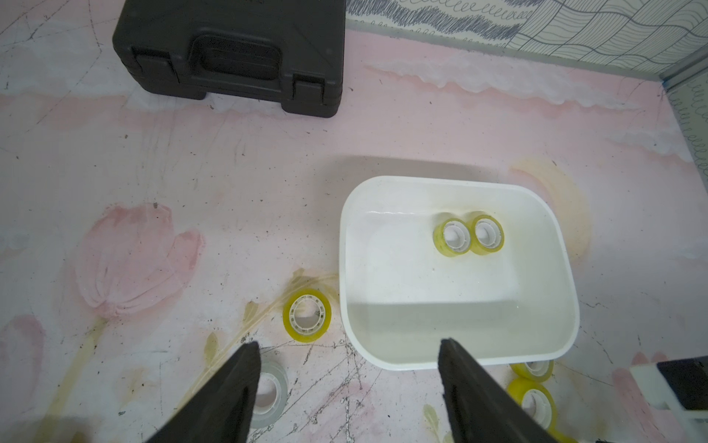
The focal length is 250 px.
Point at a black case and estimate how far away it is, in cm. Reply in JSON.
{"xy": [229, 57], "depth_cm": 28.3}
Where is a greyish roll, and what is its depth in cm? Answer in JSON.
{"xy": [282, 387], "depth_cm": 22.6}
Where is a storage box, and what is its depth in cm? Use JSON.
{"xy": [422, 292], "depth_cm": 28.9}
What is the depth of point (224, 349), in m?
0.242
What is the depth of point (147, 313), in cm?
23.9
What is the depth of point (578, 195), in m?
0.374
